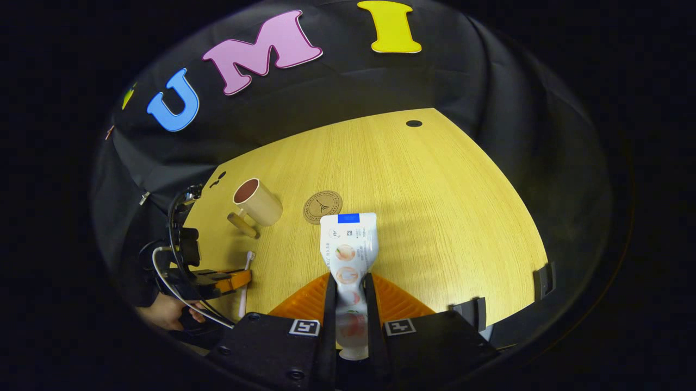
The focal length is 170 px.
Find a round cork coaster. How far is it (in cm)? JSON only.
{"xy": [324, 202], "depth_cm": 37.8}
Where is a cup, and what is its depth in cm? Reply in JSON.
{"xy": [257, 202], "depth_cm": 32.0}
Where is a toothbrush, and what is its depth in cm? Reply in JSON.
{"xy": [250, 254], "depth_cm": 32.2}
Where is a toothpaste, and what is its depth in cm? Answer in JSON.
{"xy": [349, 229], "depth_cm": 13.7}
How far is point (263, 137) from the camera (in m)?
0.645
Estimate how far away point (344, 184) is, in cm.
40.1
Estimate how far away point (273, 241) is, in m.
0.341
